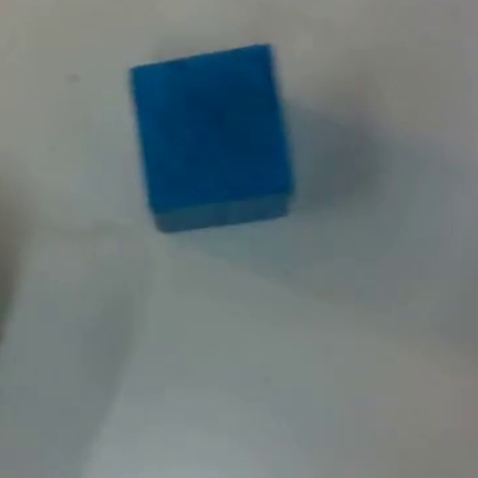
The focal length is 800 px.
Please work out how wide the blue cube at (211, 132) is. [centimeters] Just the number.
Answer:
4.8
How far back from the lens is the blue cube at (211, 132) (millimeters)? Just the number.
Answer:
268
